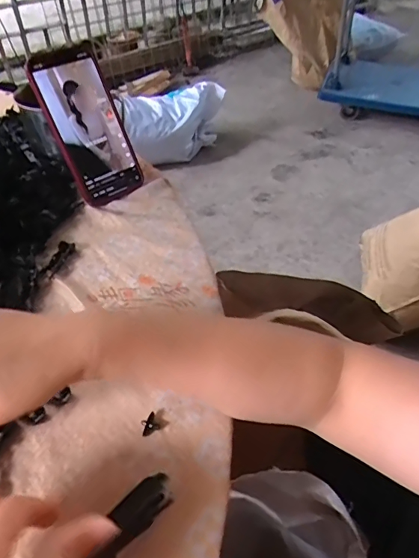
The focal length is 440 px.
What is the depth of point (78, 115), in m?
0.465
